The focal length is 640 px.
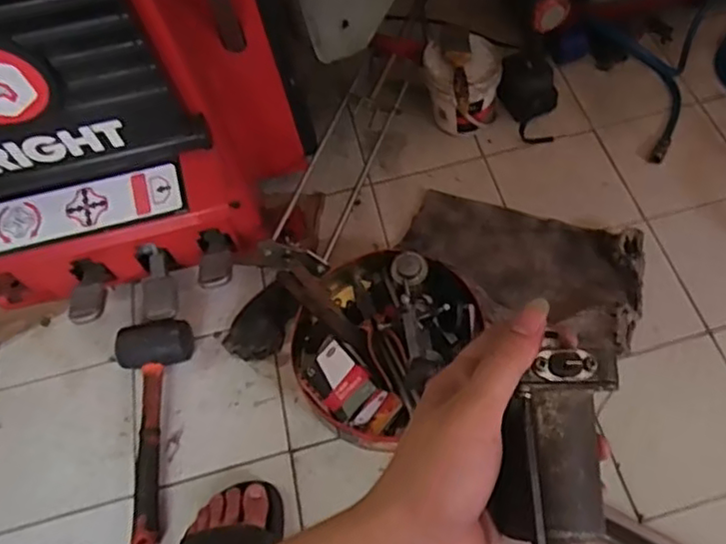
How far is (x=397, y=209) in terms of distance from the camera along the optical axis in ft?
3.383

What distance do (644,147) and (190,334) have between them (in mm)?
772

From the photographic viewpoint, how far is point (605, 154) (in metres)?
1.021

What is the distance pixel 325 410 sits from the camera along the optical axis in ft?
2.595

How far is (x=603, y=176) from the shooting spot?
1.000 m

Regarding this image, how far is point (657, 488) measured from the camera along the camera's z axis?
0.786 metres

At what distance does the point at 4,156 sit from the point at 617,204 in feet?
2.716

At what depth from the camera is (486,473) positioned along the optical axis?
0.275 m

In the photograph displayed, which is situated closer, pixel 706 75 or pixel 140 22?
pixel 140 22

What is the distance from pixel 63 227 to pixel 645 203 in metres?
0.820

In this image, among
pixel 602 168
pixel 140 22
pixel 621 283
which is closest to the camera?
pixel 140 22

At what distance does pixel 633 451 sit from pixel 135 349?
2.245 ft

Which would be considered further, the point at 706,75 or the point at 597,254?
the point at 706,75

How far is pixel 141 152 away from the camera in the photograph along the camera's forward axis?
781 millimetres

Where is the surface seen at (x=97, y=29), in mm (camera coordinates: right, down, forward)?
(-252, -233, 624)

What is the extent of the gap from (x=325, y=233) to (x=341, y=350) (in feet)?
0.896

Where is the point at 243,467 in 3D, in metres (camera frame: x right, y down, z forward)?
(-0.153, 0.253, 0.869)

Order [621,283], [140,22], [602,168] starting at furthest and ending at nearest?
1. [602,168]
2. [621,283]
3. [140,22]

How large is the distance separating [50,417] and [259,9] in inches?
24.38

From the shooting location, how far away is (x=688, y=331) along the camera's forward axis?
0.869 metres

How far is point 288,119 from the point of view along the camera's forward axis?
3.093 ft

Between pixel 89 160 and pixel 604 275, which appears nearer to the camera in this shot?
pixel 89 160

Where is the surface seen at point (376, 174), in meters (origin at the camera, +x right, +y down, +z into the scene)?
(0.025, -0.167, 1.080)
